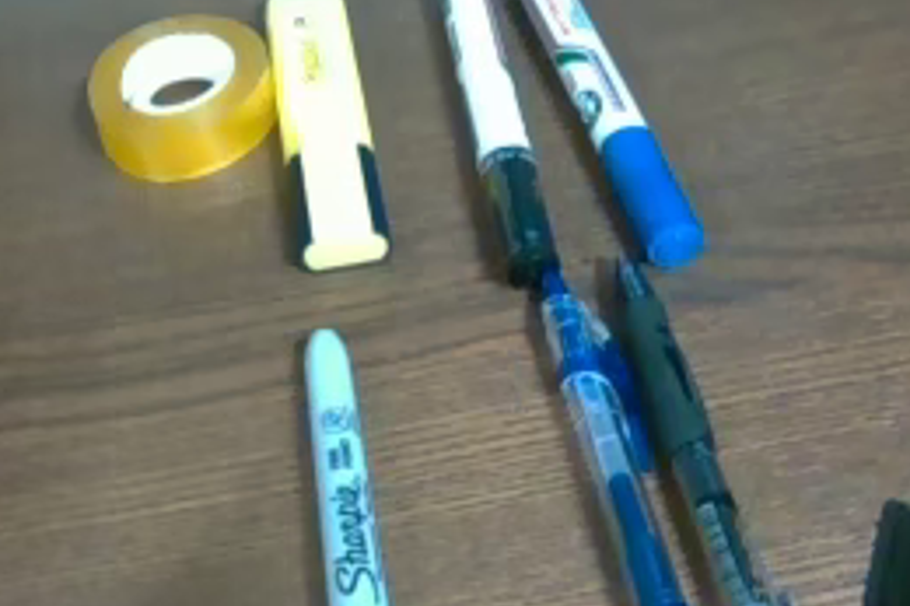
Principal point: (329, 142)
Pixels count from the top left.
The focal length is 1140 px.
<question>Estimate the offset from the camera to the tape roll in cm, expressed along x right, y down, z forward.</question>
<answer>(-4.6, -2.1, 34.8)</answer>
